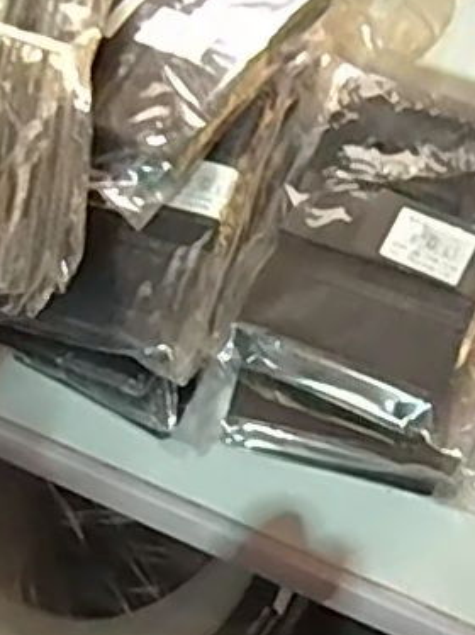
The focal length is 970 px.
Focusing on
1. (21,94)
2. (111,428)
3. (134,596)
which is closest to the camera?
(21,94)

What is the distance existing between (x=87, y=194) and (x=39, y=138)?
3.5 centimetres

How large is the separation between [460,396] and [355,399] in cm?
5.0

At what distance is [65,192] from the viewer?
45.9cm

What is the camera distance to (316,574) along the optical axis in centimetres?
53.5

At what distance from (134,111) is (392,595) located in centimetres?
29.5

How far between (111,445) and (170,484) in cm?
4.2

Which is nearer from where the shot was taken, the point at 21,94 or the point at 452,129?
the point at 21,94

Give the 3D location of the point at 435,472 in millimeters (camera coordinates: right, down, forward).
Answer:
(93, 74, 472)

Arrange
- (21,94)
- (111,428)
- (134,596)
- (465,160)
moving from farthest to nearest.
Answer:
1. (134,596)
2. (111,428)
3. (465,160)
4. (21,94)

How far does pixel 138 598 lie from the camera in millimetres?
984

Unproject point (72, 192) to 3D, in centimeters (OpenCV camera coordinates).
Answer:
(-8.0, -6.0, 46.1)

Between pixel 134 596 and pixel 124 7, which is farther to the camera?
pixel 134 596

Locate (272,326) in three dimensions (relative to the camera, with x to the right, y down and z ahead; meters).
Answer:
(0.017, 0.005, 0.486)

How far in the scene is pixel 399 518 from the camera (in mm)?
542

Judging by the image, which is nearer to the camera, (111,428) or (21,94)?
(21,94)

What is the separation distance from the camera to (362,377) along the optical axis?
0.479 m

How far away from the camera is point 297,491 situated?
1.832 feet

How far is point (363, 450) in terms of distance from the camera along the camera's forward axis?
484 mm

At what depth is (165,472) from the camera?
1.851 ft

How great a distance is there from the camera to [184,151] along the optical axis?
0.491 meters

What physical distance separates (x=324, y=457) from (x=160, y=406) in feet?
0.319

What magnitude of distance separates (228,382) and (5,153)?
6.32 inches
